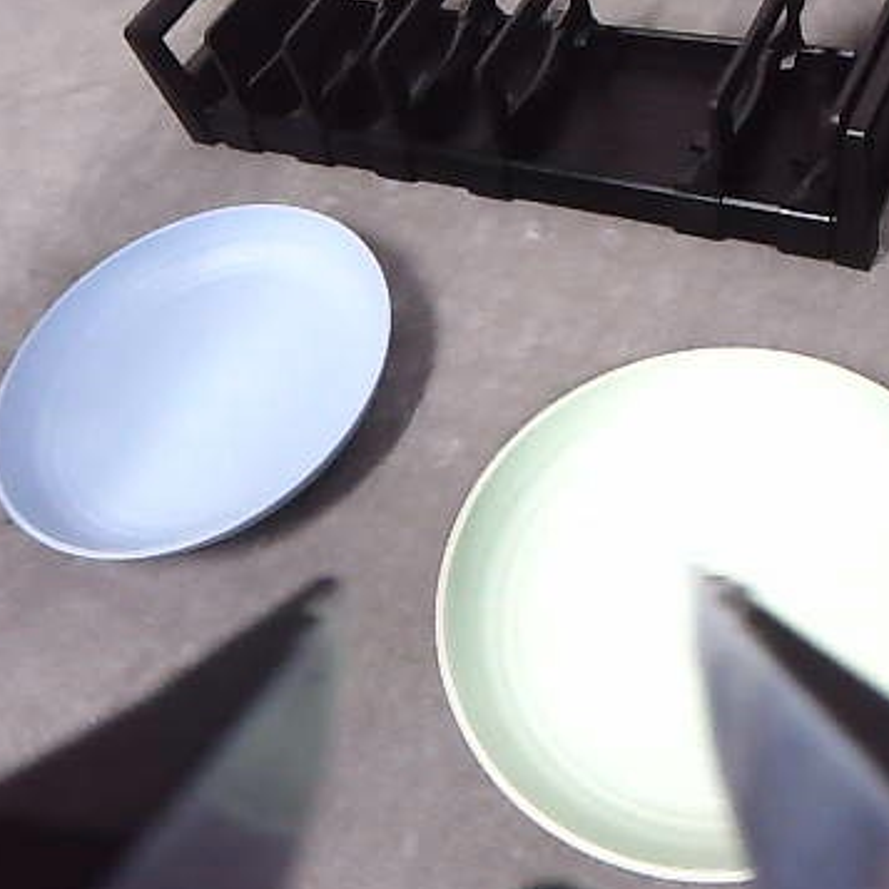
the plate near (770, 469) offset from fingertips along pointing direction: 28.5 centimeters
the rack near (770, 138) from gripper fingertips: 44.1 centimeters
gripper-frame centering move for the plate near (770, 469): 9.3 centimeters to the right and 11.9 centimeters down
